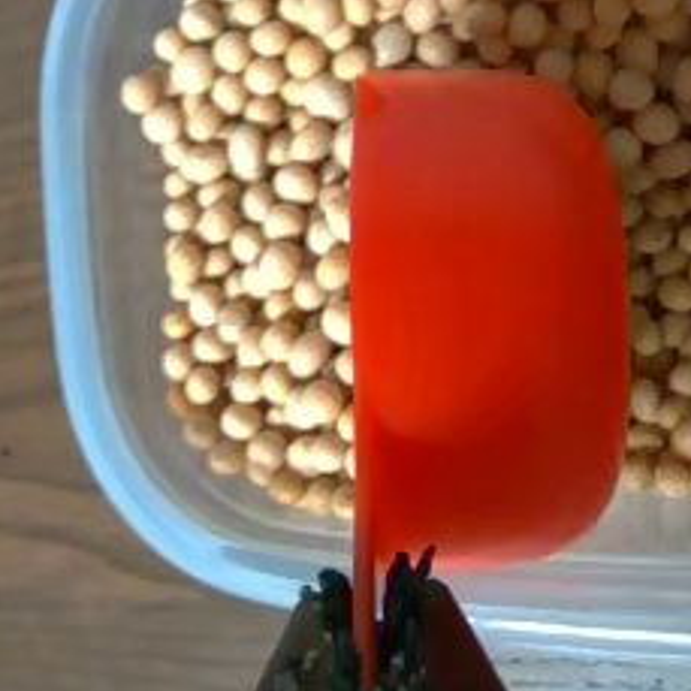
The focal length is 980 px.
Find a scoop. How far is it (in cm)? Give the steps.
Location: (487, 221)
Endpoints: (487, 72), (492, 564)
Size in the image = sqrt((492 - 487)^2 + (564 - 72)^2) = 492 px
Physical size ≈ 6.0 cm
Distance = focal length * physical size / size in the image = 980 * 6.0 / 492 = 12.0 cm
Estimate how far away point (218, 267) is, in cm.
16.2
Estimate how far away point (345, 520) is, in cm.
14.9
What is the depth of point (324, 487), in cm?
15.2
